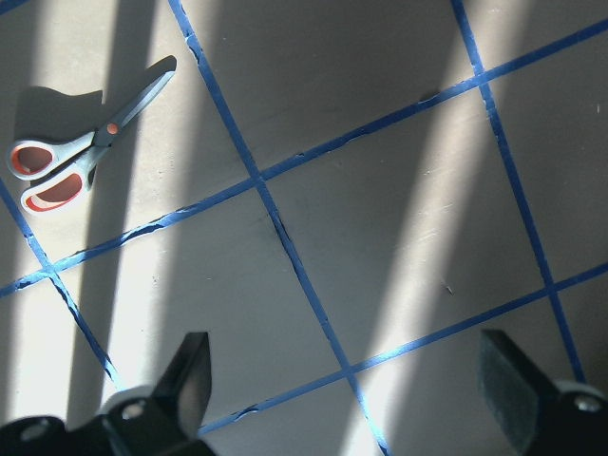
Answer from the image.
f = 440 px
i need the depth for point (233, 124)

Around 43.1 centimeters

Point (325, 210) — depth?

Around 45.2 centimeters

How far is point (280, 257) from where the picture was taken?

Around 46.1 centimeters

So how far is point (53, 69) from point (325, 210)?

Around 29.0 centimeters

